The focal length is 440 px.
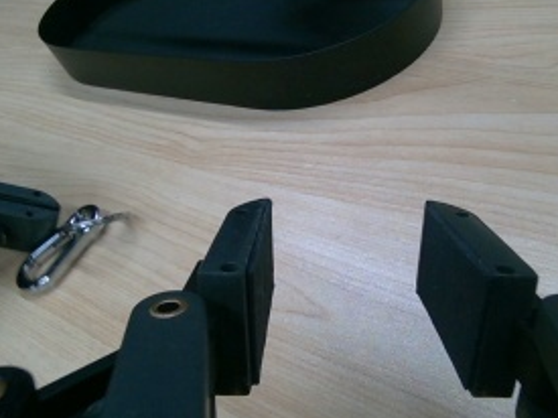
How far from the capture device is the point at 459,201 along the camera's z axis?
16.5 cm

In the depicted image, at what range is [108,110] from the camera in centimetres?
28.9

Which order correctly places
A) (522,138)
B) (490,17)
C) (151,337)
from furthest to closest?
(490,17), (522,138), (151,337)

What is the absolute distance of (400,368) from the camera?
0.435 feet

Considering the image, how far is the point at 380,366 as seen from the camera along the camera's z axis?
5.31 inches

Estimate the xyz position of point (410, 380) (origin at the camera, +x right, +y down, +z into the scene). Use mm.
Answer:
(40, 52, 129)

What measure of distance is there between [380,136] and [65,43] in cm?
28.3

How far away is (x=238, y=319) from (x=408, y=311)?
0.284ft

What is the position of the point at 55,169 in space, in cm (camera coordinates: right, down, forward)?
(-12.8, -2.3, 26.4)

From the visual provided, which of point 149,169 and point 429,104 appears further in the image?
point 149,169

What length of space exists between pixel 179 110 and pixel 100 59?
69 mm

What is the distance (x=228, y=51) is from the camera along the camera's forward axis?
28.9 cm

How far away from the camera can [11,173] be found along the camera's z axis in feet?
0.903

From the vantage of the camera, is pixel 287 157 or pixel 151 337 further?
pixel 287 157

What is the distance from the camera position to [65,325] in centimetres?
18.5

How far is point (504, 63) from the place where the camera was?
0.681 ft

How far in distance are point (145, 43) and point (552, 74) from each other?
0.887 ft

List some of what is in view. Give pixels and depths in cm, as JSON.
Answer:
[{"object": "carabiner", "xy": [55, 254], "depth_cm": 21.0}]
